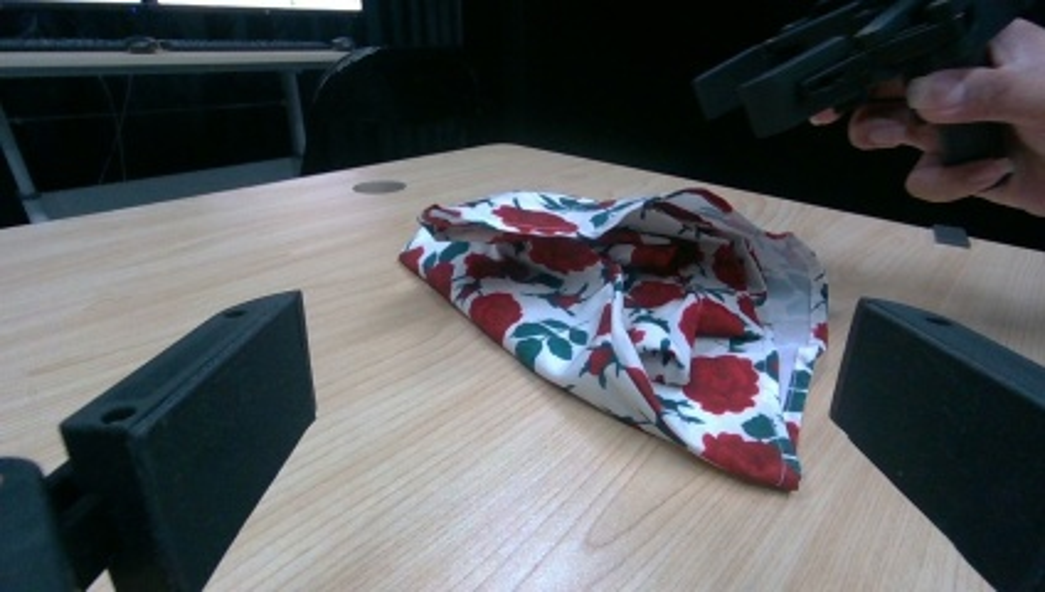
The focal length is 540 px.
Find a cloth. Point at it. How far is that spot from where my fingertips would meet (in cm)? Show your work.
Where the fingertips would meet: at (568, 332), depth ≈ 11.4 cm
Cloth: at (617, 312), depth ≈ 21.4 cm
Ahead = object depth − fingertip depth = 21.4 − 11.4 = 10.0 cm
Right of the fingertips ≈ 2.8 cm
Down from the fingertips ≈ -0.1 cm
Total distance = √(ahead² + right² + down²) = √(10.0² + 2.8² + (-0.1)²) = 10.4 cm
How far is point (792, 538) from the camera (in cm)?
15.8
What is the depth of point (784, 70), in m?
0.21
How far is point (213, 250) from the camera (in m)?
0.36
